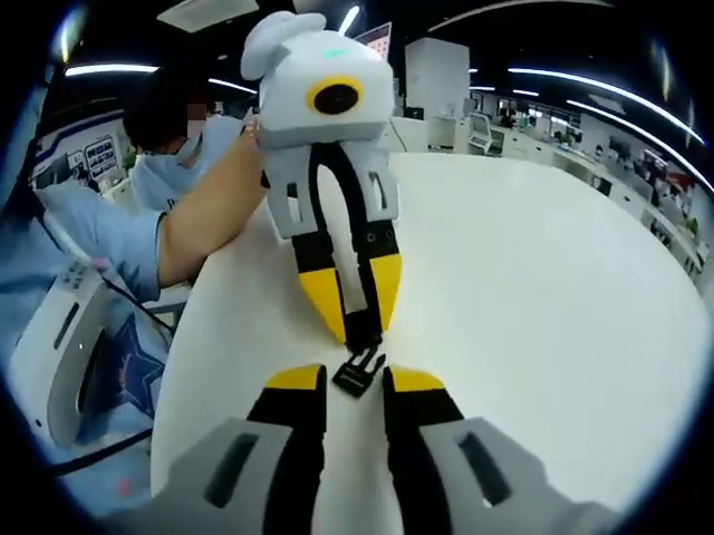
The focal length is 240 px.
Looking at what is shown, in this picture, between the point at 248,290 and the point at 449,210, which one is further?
the point at 449,210

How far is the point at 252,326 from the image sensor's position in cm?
15.2

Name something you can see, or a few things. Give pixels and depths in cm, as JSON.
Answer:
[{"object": "buckle", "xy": [357, 371], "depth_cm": 12.2}]

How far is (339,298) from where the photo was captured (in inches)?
5.05

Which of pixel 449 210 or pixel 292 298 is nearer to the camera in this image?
pixel 292 298

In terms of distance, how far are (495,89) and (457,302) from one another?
604.6 centimetres

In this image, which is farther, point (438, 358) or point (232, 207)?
point (232, 207)

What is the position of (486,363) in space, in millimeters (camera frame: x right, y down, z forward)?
(80, 61, 120)

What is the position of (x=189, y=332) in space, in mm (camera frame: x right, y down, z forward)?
(-130, 52, 144)

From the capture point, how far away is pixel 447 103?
3238 millimetres

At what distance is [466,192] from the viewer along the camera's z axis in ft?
1.108

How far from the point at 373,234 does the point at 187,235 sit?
0.205 meters

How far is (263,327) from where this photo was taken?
0.498ft

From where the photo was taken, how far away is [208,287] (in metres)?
0.185

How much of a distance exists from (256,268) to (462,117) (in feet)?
12.945

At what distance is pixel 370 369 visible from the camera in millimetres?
125

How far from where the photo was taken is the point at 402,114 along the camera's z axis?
410.3 centimetres

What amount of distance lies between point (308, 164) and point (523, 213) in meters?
0.321
